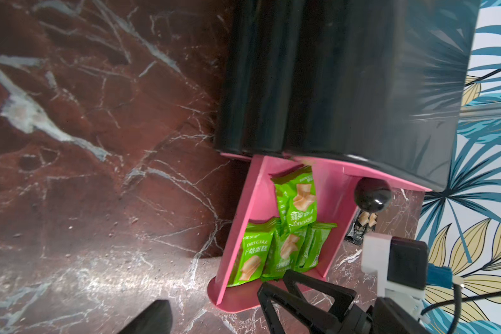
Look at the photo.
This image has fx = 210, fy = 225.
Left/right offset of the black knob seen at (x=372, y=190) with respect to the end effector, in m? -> 0.086 metres right.
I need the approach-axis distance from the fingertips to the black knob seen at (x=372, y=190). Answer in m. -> 0.097 metres.
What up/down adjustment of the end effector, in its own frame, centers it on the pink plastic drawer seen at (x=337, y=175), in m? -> 0.030 metres down.
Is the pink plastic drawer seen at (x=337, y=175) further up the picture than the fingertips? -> Yes.
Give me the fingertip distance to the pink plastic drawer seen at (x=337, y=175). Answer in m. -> 0.221 metres.
